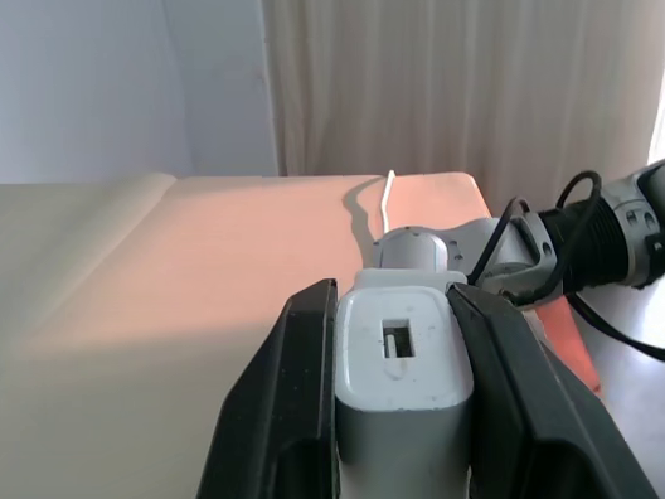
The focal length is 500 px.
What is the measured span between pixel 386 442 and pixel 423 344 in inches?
0.65

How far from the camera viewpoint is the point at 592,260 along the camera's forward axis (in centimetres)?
28.0

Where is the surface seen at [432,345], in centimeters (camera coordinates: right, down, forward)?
(1.6, 1.5, 7.8)

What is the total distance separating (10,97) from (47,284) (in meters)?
0.53

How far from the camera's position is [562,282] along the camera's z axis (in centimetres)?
28.6

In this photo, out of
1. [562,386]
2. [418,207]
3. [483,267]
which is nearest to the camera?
[562,386]

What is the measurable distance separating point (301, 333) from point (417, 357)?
1.8cm

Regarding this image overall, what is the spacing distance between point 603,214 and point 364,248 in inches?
9.55

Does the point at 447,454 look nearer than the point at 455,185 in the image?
Yes

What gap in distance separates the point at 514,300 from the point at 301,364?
0.24 metres

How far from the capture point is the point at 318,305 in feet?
0.28

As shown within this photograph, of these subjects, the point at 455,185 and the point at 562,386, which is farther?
the point at 455,185

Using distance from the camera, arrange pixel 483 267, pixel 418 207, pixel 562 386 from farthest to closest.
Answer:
pixel 418 207, pixel 483 267, pixel 562 386

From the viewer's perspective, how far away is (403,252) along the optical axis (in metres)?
0.29

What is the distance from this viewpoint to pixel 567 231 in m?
0.28

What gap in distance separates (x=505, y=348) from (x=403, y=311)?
21 mm

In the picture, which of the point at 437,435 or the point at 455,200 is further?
the point at 455,200

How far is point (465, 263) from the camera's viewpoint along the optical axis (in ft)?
0.94

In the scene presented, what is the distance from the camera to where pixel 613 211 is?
0.28 metres

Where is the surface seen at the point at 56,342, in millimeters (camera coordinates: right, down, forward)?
(-205, 69, 368)

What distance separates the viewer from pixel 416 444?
71 mm

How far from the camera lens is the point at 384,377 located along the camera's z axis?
0.07 m

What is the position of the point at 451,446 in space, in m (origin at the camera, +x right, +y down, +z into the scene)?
(0.018, 0.029, 0.072)
